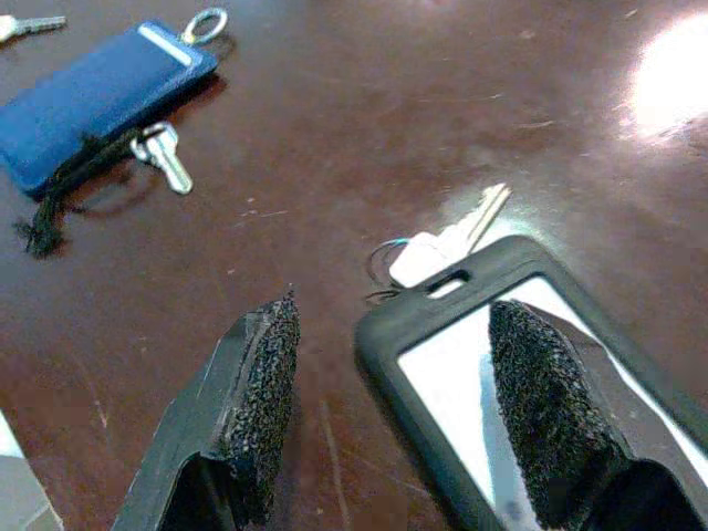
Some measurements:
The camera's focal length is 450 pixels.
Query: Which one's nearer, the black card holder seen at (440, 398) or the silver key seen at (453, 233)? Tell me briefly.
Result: It looks like the black card holder is nearer.
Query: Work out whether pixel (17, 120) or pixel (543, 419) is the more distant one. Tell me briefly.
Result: Pixel (17, 120) is further.
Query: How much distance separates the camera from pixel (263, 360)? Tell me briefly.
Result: It's 8.4 centimetres away.
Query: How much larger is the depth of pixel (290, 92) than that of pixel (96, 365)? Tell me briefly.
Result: Looks like 6.5 centimetres.
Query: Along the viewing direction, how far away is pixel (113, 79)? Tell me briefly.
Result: It's roughly 22.4 centimetres from the lens.
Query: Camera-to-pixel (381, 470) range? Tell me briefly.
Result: Around 11.3 centimetres.
